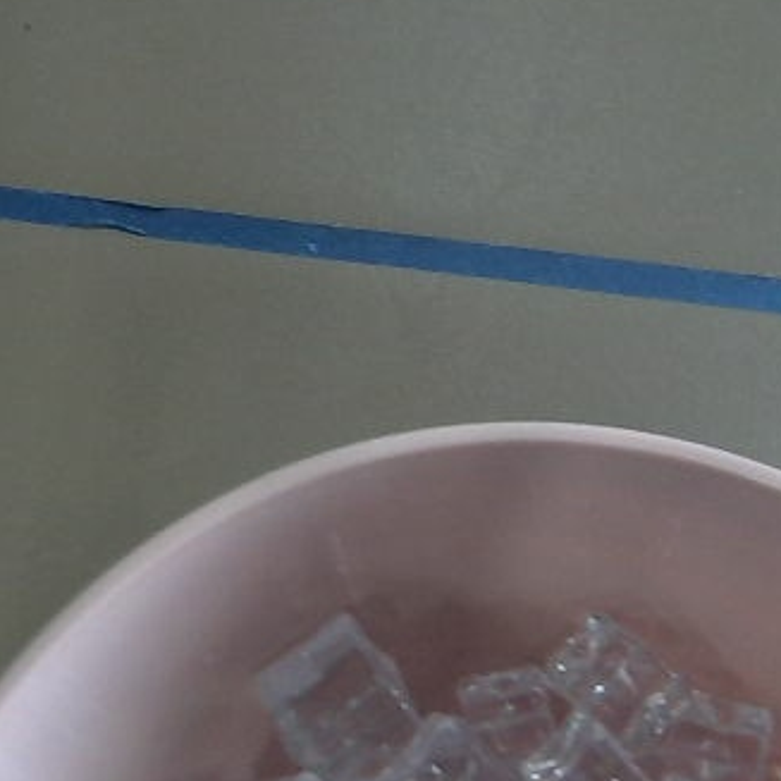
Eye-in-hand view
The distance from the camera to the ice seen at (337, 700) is twenty-two centimetres.
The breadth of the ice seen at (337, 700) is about three centimetres.
